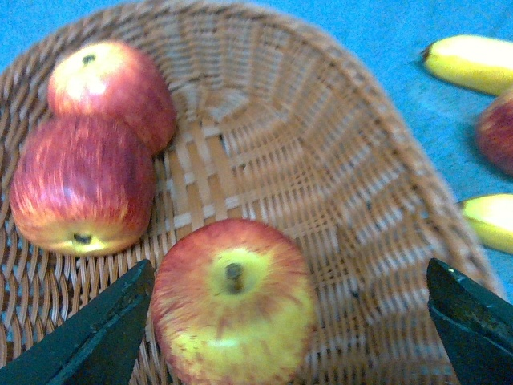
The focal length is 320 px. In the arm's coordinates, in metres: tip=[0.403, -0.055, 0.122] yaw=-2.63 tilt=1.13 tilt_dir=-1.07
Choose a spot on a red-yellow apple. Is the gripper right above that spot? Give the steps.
Red-yellow apple: pixel (233, 305)
Spot straight below the gripper: (276, 291)
Error right in the image ≈ -0.017 m
Error up in the image ≈ -0.005 m
Image right, in the arm's axes = (cos(yaw), sin(yaw)) = (cos(-2.63), sin(-2.63)) = (-0.872, -0.490)
Image up, in the arm's axes = (-sin(yaw), cos(yaw)) = (0.490, -0.872)
Move = error right × image right + error up × image up = -0.017 × (-0.872, -0.490) + (-0.005) × (0.490, -0.872) = (0.012, 0.013) m
New position = tip + move = (0.403, -0.055) + (0.012, 0.013) = (0.415, -0.042) m
Length of the move = √(0.012² + 0.013²) = 0.018 m
Lined up (within 0.02 m)? 0.018 < 0.02, so yes
